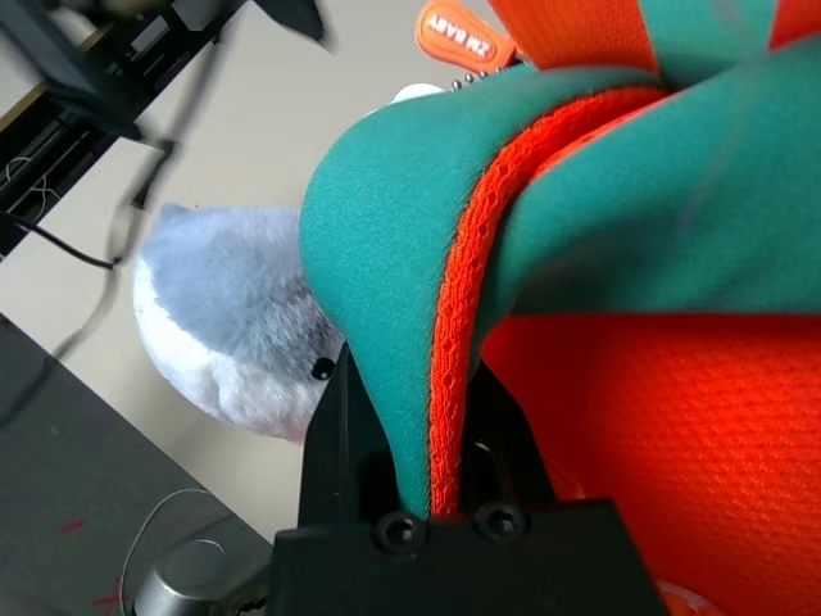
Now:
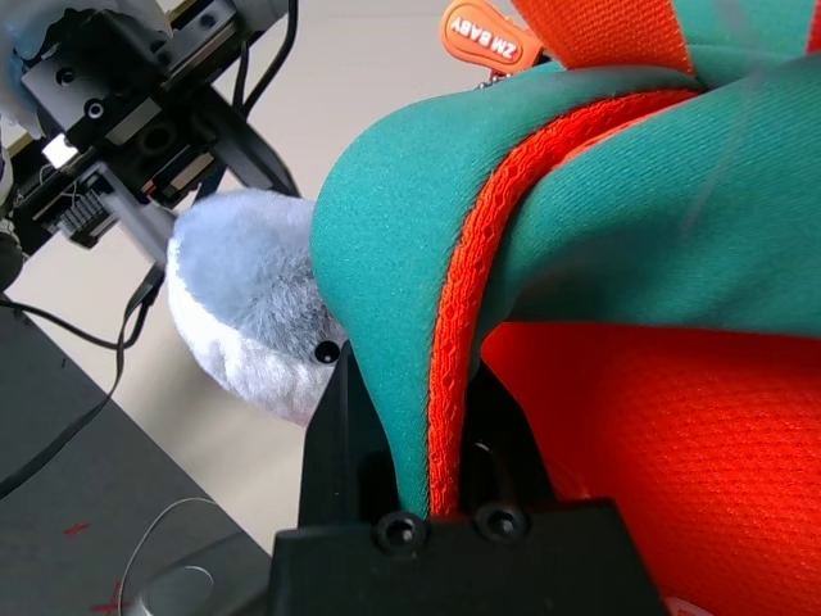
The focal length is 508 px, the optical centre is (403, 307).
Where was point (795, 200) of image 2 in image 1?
moved
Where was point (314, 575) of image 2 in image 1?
on the gripper
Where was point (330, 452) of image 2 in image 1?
on the gripper
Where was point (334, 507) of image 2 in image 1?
on the gripper
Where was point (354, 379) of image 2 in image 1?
on the gripper
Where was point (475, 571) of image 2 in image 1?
on the gripper
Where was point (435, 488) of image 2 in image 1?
moved
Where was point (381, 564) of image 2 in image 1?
on the gripper
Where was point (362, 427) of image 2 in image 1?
on the gripper
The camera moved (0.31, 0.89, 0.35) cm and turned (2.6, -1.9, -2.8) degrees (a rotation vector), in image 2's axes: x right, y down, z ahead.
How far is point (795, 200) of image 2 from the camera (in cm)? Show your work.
In image 1: it moved, so can't triangulate
Depth by eye: about 6.6 cm
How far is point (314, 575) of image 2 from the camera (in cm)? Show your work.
In image 1: it moves with the camera, so can't triangulate
Depth by eye: about 6.2 cm
